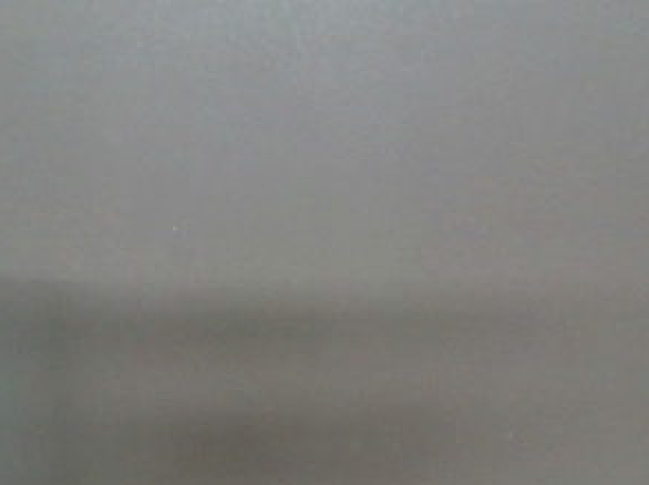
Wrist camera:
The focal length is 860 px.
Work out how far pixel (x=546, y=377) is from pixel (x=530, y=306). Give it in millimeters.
Approximately 51mm.
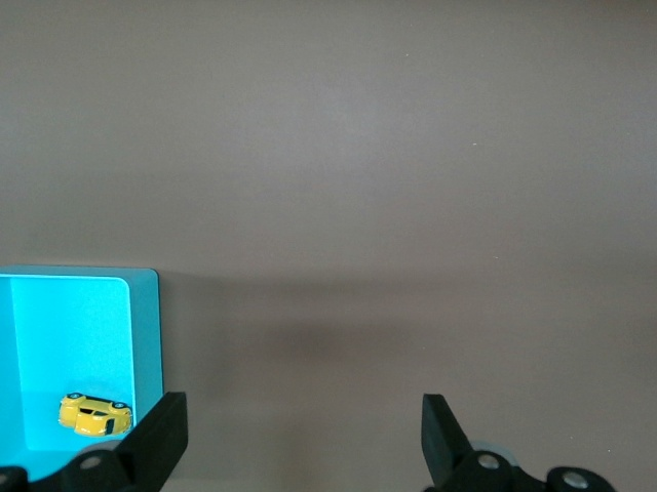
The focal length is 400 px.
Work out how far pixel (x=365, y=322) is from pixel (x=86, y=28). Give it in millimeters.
Approximately 560mm.
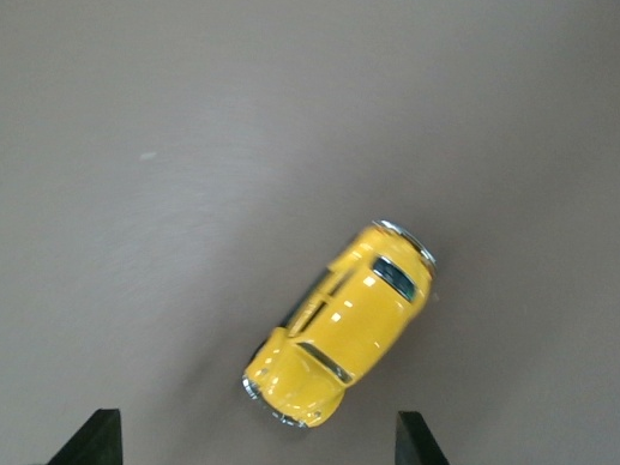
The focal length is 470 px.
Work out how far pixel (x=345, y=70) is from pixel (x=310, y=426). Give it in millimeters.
Approximately 178mm.
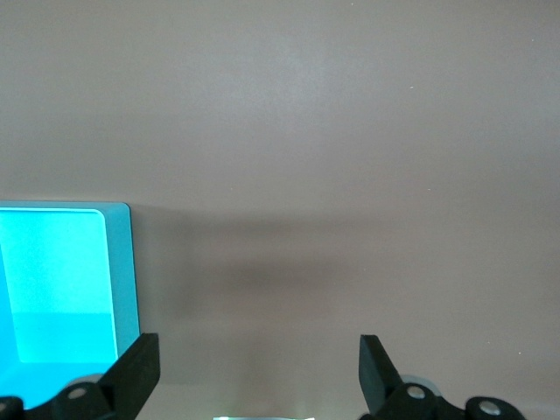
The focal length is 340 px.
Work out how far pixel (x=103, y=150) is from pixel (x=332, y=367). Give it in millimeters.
Approximately 551mm.
